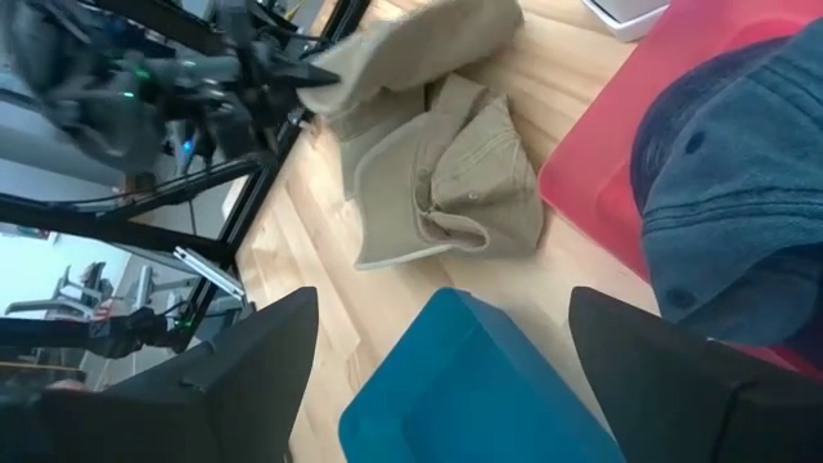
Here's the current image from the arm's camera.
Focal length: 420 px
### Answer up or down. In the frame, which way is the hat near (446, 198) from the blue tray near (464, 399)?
up

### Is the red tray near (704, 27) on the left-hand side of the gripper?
nope

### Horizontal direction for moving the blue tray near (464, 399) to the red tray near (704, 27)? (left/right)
right

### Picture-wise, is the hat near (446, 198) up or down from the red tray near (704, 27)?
down

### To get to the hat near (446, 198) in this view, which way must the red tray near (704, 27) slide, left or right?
left

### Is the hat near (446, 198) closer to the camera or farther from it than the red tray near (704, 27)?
farther

